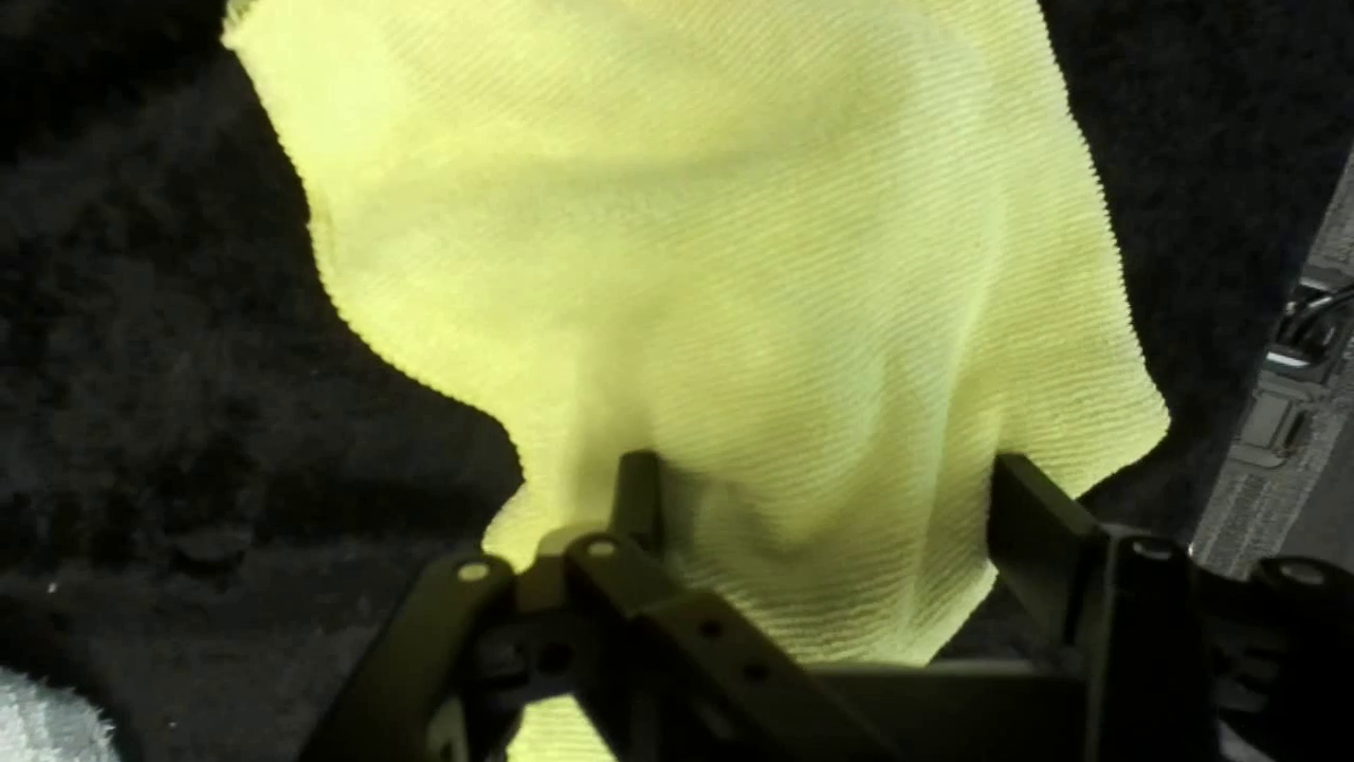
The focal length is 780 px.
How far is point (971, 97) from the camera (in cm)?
15.0
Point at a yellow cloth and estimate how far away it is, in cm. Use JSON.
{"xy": [712, 225], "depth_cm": 14.9}
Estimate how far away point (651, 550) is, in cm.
12.6
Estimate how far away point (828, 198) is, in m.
0.147
